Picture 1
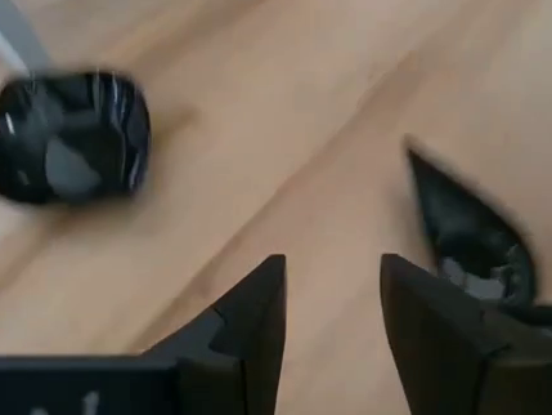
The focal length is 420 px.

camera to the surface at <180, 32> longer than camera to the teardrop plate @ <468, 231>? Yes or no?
yes
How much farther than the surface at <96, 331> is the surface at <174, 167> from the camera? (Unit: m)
0.041
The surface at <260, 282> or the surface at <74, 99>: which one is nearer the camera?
surface at <260, 282>
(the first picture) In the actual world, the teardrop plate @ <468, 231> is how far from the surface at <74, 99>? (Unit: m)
0.220
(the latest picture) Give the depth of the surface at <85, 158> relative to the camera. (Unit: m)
0.216
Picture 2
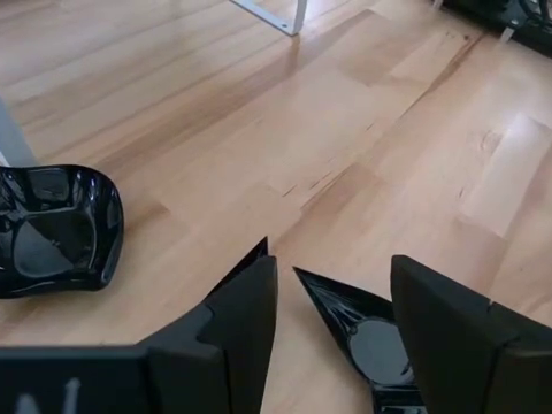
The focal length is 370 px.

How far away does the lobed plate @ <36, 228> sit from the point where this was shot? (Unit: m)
0.232
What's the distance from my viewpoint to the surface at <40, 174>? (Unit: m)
0.243
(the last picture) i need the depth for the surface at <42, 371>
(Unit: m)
0.036
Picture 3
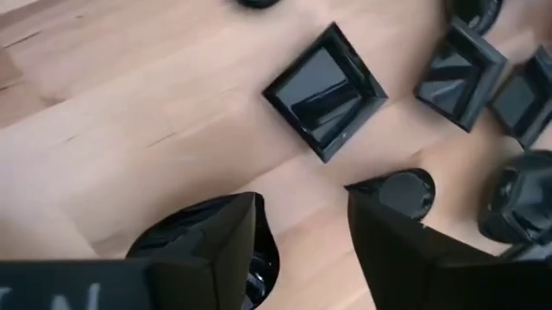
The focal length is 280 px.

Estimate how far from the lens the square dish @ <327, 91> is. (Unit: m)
0.186
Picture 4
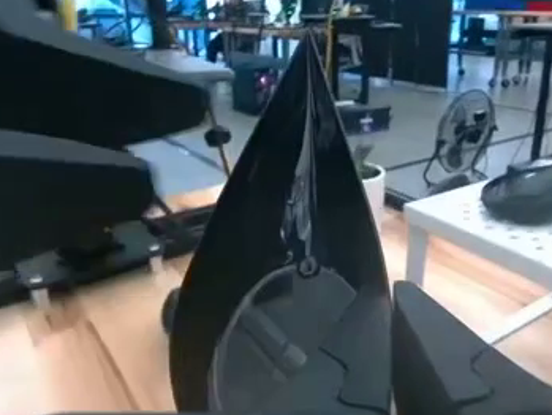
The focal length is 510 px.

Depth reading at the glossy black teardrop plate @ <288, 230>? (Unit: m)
0.125
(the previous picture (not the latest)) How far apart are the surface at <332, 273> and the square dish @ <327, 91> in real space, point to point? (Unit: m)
0.147
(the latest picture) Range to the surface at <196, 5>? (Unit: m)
5.011
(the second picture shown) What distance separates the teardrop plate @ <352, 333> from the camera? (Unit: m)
0.216
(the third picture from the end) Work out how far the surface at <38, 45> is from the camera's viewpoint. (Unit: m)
0.364
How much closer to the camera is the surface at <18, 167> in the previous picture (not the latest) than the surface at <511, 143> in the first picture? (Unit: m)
0.086
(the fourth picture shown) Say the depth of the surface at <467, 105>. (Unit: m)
3.140
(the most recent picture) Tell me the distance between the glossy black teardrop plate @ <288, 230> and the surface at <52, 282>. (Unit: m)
0.417
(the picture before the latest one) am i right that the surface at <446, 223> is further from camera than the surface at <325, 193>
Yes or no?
yes
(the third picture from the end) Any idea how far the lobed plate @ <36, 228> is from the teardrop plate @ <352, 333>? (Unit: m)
0.199
